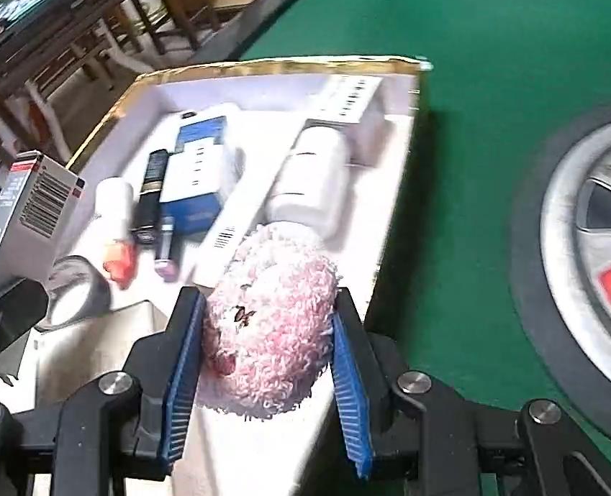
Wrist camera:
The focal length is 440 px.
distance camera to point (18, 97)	69.4 inches.
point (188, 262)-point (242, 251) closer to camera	Point (242, 251).
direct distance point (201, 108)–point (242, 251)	9.6 inches.
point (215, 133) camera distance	10.5 inches.
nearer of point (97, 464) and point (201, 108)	Point (97, 464).
